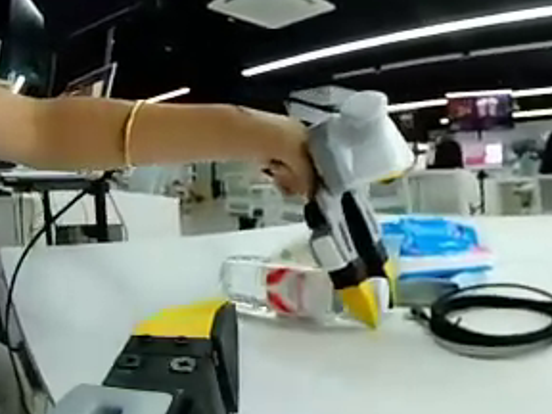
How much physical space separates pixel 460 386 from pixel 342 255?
152 millimetres

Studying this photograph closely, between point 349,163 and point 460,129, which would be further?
point 460,129

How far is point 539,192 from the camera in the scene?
7.859 ft

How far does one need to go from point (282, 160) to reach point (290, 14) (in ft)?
13.503

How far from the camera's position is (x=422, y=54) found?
4.892 metres

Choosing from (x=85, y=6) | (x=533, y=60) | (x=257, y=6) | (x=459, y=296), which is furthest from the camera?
(x=533, y=60)

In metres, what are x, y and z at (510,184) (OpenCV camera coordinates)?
(1.972, -0.141, 3.051)

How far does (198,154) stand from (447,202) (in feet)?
9.028

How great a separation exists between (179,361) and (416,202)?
3116mm

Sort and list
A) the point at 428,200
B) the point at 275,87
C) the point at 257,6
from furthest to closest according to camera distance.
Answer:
the point at 275,87 > the point at 257,6 > the point at 428,200

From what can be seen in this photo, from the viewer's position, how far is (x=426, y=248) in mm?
433

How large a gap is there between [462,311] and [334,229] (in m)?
0.158

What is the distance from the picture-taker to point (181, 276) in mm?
573

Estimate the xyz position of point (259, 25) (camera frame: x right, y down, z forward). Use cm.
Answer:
(-28.3, -210.2, 454.1)

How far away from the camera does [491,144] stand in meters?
3.416

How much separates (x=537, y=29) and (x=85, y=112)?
5180 mm

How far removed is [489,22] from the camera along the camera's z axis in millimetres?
3623

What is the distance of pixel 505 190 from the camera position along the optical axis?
3.094m

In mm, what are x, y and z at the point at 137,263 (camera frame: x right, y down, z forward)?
(-233, 98, 642)

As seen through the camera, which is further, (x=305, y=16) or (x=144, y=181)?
(x=305, y=16)

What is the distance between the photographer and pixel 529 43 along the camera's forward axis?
4118 mm

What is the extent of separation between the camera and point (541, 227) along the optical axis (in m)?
0.817

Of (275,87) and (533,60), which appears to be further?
(275,87)
